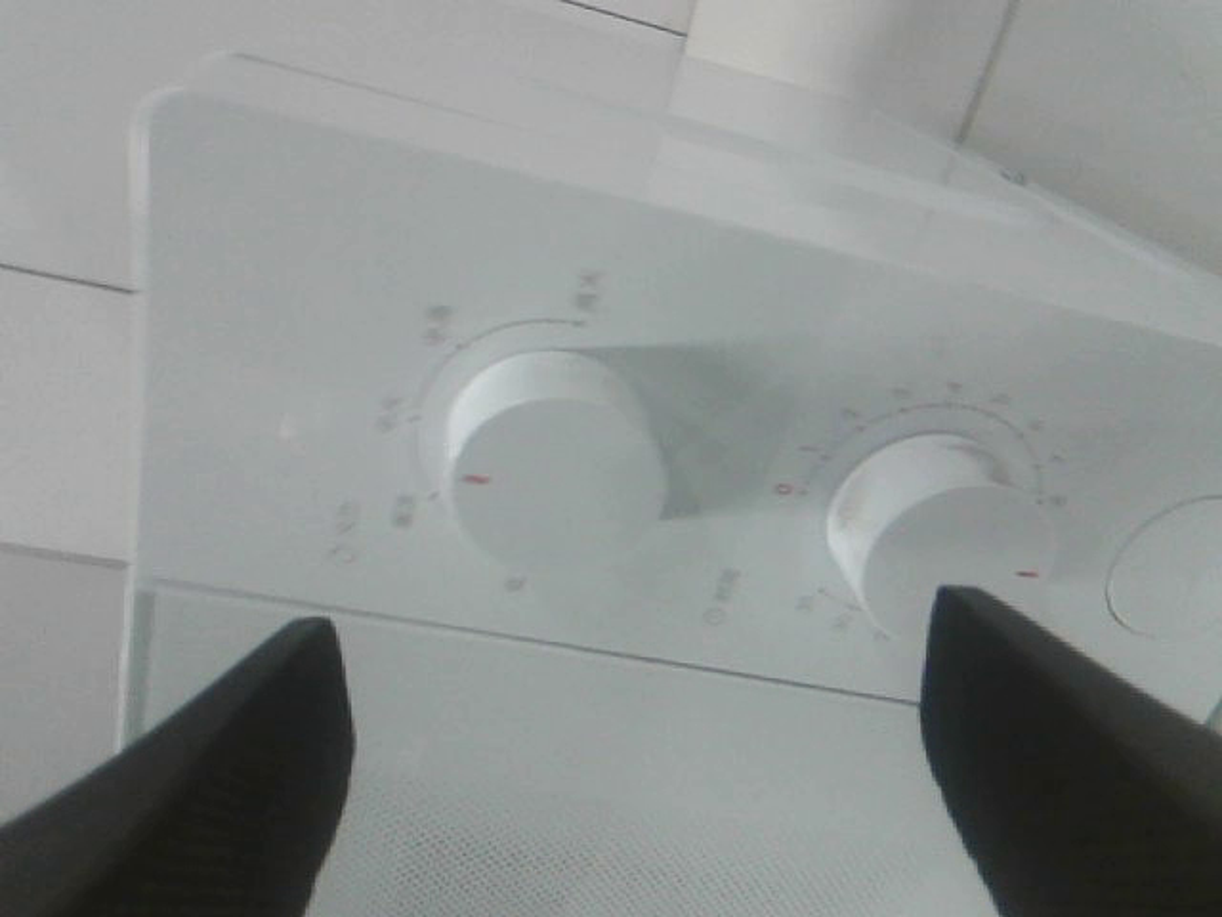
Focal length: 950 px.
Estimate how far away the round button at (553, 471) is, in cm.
16.3
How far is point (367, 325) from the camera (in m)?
0.158
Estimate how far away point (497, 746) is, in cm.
20.6
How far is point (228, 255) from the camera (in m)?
0.150
